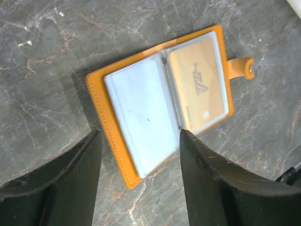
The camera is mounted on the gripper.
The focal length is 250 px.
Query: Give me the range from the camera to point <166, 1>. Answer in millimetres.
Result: 219 mm
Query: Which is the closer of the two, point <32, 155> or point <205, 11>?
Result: Point <32, 155>
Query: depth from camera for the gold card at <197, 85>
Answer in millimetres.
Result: 244 mm
